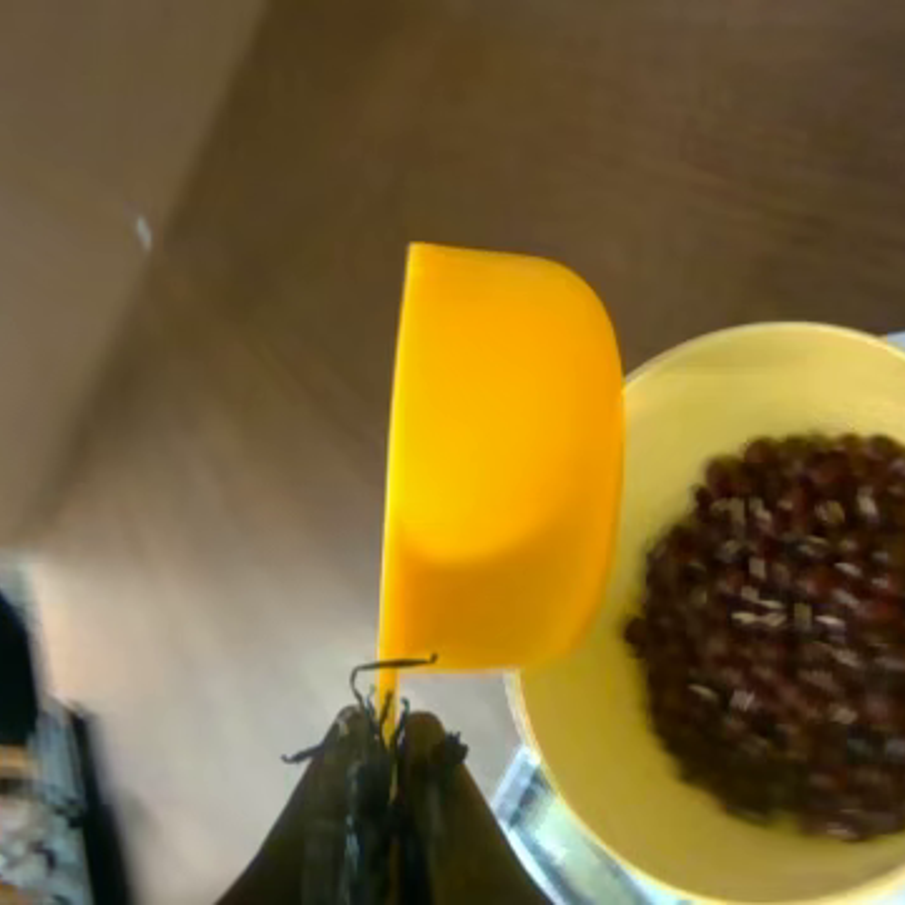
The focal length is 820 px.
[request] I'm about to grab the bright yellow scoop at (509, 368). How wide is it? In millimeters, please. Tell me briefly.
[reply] About 34 mm, judging by the image.
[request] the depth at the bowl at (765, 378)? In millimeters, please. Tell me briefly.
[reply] About 191 mm.
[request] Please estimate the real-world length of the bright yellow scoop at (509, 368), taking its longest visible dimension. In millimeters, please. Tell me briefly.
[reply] About 61 mm.
